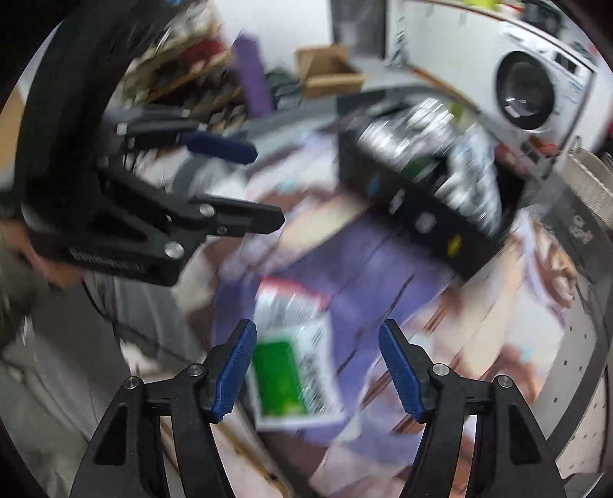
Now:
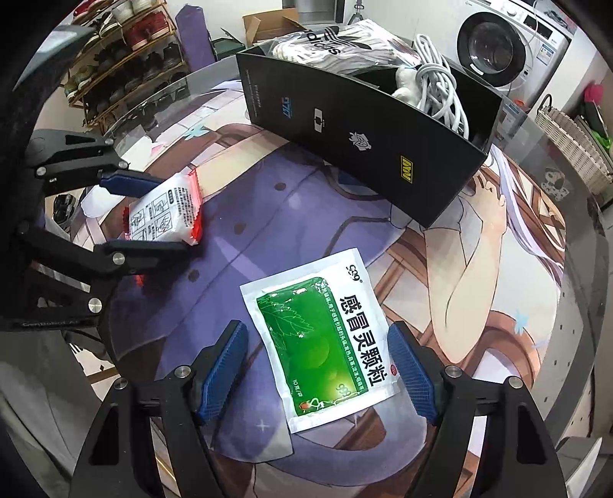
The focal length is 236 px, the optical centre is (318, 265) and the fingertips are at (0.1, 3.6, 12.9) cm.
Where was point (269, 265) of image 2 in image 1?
[357, 307]
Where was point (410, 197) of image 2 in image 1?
[456, 261]
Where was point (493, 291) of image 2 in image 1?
[507, 330]
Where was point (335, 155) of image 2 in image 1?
[407, 223]
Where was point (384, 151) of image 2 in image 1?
[438, 234]
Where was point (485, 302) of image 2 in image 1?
[500, 338]
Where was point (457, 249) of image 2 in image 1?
[483, 299]
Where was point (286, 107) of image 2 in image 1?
[369, 186]
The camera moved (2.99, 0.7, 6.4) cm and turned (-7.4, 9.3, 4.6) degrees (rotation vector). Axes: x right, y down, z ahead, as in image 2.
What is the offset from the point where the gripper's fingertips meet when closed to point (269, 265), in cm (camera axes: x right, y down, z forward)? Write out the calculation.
Same point in image 1: (357, 307)
Lens distortion: small
Corrected for the turn = (357, 307) rotated by (7.4, -9.3, -4.6) degrees = (320, 274)
Disparity in x = 320 - 269 = 51 px
Pixels from centre = 320 - 318 = 2 px
Depth = (focal length * move right - pixels from centre * move ahead) / disparity = (236 * 2.99 - 2 * 6.4) / 51 = (705.64 - 12.8) / 51 = 692.84 / 51 = 13.6 cm
Right of the camera = (x - centre x) * depth / focal length = (269 - 318) * 13.6 / 236 = -2.8 cm
Down from the camera = (y - centre y) * depth / focal length = (265 - 265) * 13.6 / 236 = 0.0 cm
From the fingertips = (right, down, depth) - fingertips = (-2.8, 0.0, 13.6) - (0.1, 3.6, 12.9) = (-2.9, -3.6, 0.7) cm
Would closing now pinch that exact spot? no
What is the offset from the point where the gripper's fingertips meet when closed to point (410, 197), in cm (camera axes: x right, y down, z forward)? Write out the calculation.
Same point in image 1: (456, 261)
Lens distortion: too large to triangulate
Depth by eye: about 13.1 cm
Right of the camera: about 5.5 cm
Down from the camera: about -4.1 cm
From the fingertips = (right, down, depth) - fingertips = (5.5, -4.1, 13.1) - (0.1, 3.6, 12.9) = (5.4, -7.7, 0.2) cm
Would closing now pinch that exact spot? no
